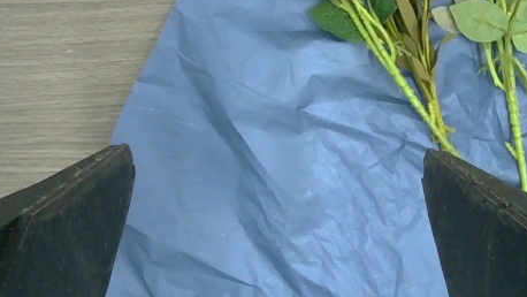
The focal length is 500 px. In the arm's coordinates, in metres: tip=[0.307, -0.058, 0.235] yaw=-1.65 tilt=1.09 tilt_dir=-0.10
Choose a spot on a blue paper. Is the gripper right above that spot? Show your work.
Blue paper: at (276, 274)
Going straight down, the gripper lands at: (268, 186)
Gap right in the image ~ 0.006 m
Gap up in the image ~ -0.059 m
Image right, in the arm's axes = (cos(yaw), sin(yaw)) = (cos(-1.65), sin(-1.65)) = (-0.079, -0.997)
Image up, in the arm's axes = (-sin(yaw), cos(yaw)) = (0.997, -0.079)
Move = gap right * image right + gap up * image up = 0.006 * (-0.079, -0.997) + (-0.059) * (0.997, -0.079) = (-0.059, -0.001) m
New position = tip + move = (0.307, -0.058) + (-0.059, -0.001) = (0.248, -0.059) m
Distance to move = sqrt((-0.059)**2 + (-0.001)**2) = 0.059 m
Lined up (within 0.02 m)? 0.059 >= 0.02, so no
